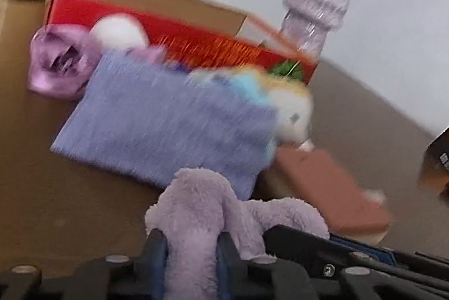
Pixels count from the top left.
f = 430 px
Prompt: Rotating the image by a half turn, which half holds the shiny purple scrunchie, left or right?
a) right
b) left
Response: a) right

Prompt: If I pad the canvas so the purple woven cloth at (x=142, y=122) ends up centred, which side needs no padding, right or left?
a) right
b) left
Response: a) right

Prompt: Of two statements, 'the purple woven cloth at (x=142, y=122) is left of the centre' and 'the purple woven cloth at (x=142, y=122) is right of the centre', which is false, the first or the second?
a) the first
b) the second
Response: b) the second

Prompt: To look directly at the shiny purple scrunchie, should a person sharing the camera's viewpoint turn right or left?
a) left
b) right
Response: a) left

